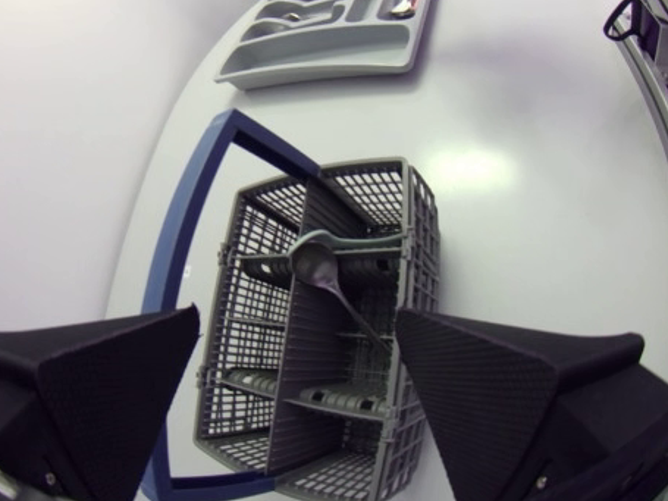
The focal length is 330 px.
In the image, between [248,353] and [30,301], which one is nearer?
[248,353]

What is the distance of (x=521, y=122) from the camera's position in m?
0.28

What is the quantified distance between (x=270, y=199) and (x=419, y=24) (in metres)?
0.30

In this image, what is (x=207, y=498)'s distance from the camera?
0.13 meters

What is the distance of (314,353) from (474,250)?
0.16 m

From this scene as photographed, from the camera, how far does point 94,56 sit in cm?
50.9

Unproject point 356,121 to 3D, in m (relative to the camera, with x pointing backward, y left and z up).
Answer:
(-0.390, -0.030, 0.159)

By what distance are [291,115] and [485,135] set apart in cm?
27.7

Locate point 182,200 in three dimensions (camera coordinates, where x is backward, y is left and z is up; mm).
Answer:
(-139, 68, 22)

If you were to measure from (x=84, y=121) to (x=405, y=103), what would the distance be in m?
0.64

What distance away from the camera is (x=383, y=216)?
287mm

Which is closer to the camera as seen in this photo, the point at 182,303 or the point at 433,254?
the point at 433,254

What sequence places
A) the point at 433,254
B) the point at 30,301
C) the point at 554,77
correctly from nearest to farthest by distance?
the point at 433,254 → the point at 554,77 → the point at 30,301

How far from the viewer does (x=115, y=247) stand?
1.969 ft

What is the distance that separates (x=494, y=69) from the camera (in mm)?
313

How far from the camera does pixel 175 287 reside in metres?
0.13

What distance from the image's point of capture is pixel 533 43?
0.29m

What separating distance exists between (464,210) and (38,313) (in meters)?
0.71

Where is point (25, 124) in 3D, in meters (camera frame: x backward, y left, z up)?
(-0.398, 0.588, 0.237)

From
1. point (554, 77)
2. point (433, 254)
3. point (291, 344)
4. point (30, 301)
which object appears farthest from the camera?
point (30, 301)

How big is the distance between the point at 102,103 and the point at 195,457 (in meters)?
0.71

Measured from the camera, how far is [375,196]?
25.4 cm

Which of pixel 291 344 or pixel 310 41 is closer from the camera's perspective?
pixel 291 344
